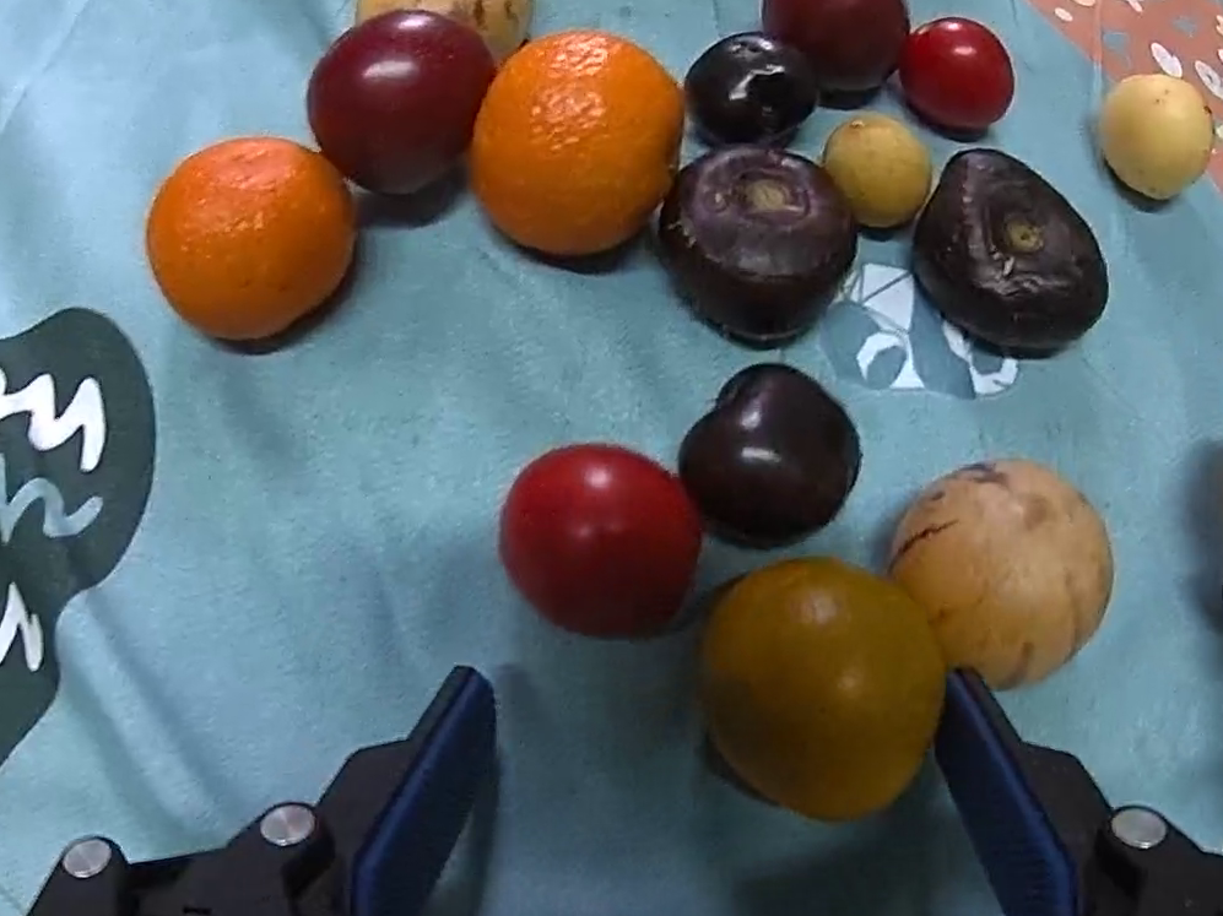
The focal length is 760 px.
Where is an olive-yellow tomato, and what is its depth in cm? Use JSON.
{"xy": [821, 686], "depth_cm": 10.0}
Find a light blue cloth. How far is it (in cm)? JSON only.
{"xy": [97, 217], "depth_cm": 13.6}
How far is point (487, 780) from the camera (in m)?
0.12
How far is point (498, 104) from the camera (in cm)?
12.3
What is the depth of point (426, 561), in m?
0.13
